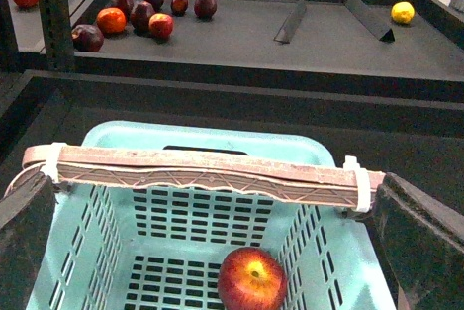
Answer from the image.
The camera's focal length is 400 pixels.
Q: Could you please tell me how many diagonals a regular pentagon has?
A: A regular pentagon has five diagonals.
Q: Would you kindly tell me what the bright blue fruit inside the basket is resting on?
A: The fruit inside the basket is actually dark red, not blue, and it is resting in the bottom of the basket.
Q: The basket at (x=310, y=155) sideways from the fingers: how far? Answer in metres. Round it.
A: right by 0.14
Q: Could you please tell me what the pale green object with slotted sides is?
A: It is a basket.
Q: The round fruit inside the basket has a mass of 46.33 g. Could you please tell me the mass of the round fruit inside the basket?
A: 46.33 g
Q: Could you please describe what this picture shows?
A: A pale green basket with a pinkish-brown handle holds a round dark red fruit, with dark gripper fingers at both sides and more round fruits on a dark surface behind it.
